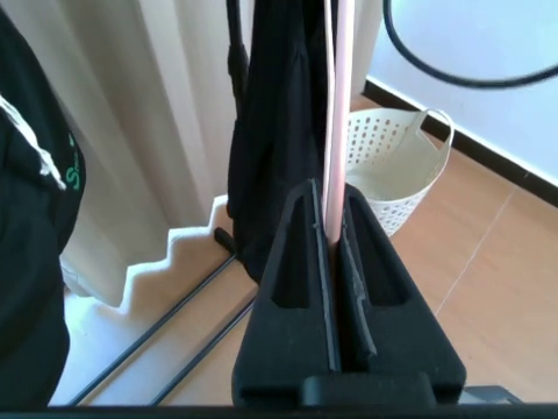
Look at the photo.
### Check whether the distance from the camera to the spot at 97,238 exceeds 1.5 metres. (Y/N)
N

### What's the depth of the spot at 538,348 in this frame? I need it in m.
approximately 1.146 metres

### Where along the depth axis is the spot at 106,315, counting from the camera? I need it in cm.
approximately 119.7 centimetres

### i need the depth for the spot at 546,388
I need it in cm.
approximately 107.8 centimetres

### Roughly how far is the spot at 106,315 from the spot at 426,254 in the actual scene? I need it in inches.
approximately 42.6 inches

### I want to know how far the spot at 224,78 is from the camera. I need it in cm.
approximately 97.9 centimetres

